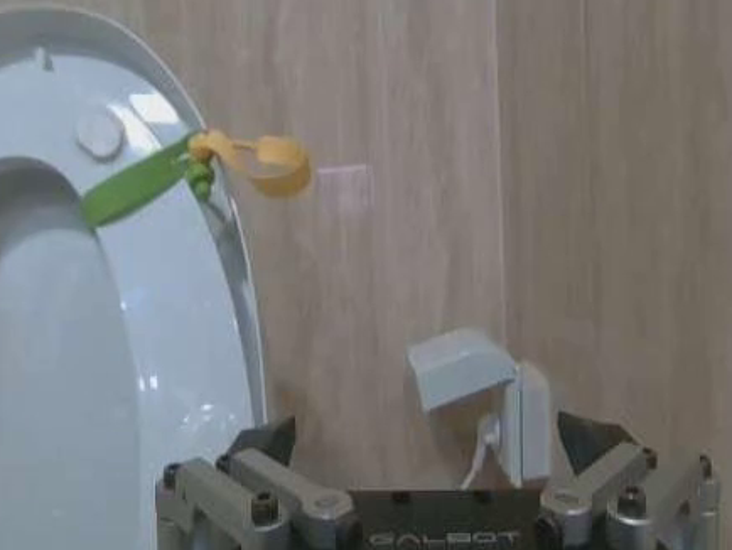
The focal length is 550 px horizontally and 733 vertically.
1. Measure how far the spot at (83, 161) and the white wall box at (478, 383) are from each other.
17.5 inches
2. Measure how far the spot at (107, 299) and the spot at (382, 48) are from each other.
17.6 inches
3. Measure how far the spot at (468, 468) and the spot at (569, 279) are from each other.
11.9 inches
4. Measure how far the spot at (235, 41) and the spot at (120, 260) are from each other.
15.1 inches
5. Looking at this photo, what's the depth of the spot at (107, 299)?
18.4 inches
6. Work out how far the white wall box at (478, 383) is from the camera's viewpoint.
25.7 inches
